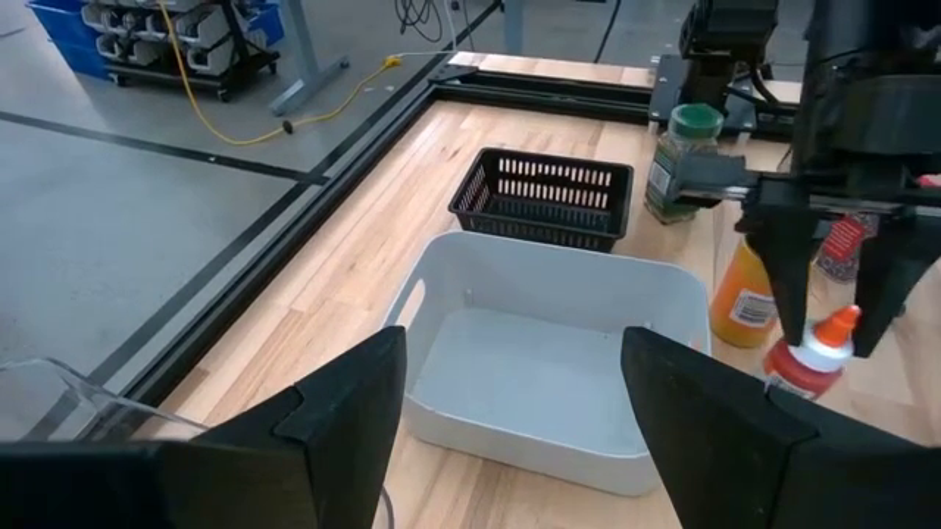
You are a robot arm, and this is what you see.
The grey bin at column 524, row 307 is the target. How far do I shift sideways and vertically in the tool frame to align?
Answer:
1.2 inches right / 4.3 inches down
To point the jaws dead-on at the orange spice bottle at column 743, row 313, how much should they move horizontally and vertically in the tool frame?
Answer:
7.4 inches right / 3.8 inches down
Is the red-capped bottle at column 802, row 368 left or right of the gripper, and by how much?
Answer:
6.8 inches right
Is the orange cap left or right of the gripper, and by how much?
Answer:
7.1 inches right
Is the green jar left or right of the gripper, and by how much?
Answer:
7.2 inches right
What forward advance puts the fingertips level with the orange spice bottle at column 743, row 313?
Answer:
About 8.7 inches
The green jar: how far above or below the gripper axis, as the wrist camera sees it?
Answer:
0.9 inches up
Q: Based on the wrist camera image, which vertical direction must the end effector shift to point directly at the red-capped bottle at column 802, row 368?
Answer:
Down
